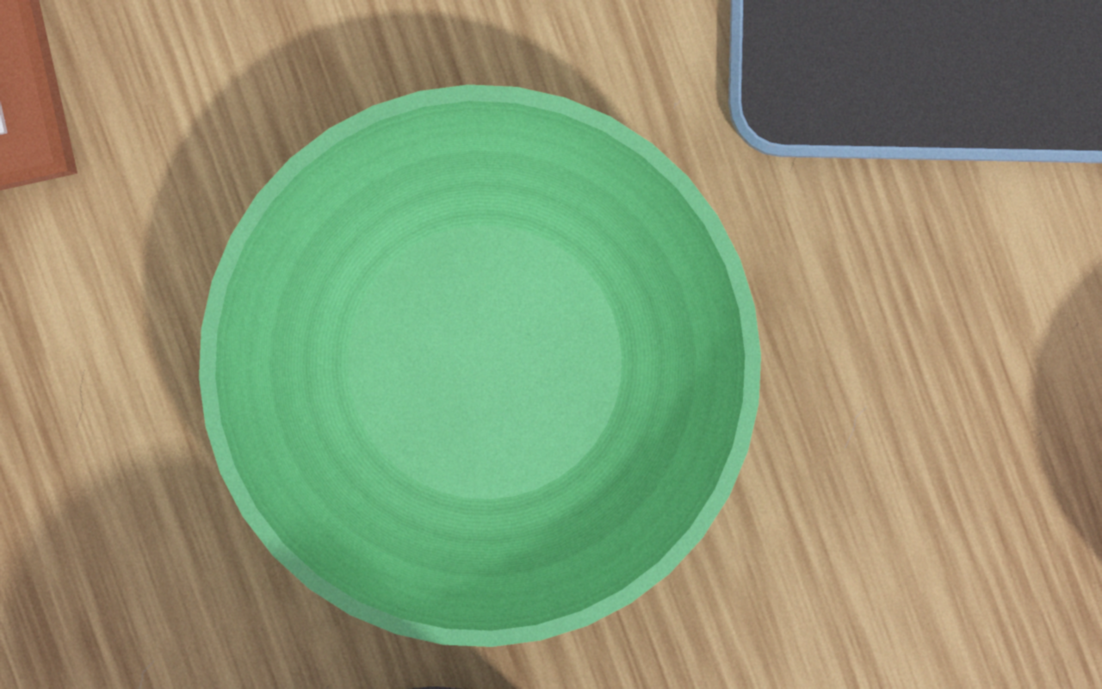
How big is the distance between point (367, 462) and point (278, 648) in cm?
4.3

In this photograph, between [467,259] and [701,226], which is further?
[467,259]

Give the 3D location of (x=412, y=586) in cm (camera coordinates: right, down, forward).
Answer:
(-2.7, 4.7, 45.5)

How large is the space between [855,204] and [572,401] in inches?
2.74

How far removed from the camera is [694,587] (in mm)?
478

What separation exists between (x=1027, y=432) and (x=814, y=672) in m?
0.07

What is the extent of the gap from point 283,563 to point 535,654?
0.06 meters

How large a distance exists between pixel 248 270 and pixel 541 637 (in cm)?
8.8

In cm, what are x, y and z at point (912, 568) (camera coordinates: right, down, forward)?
(7.3, 4.5, 47.7)

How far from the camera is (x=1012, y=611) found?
47.8 cm

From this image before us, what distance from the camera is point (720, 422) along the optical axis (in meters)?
0.45

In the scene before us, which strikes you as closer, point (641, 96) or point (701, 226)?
point (701, 226)

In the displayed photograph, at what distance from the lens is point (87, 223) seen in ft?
1.56

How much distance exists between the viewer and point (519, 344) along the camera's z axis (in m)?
0.47

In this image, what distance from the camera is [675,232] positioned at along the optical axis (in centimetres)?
45.3

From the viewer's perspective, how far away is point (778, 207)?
0.48m

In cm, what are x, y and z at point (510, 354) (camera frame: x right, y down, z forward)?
(-0.8, 0.2, 47.3)

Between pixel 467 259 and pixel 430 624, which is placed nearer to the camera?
pixel 430 624

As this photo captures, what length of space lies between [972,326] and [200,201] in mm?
158

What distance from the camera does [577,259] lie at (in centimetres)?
47.2

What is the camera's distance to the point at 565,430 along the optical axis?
0.47 meters
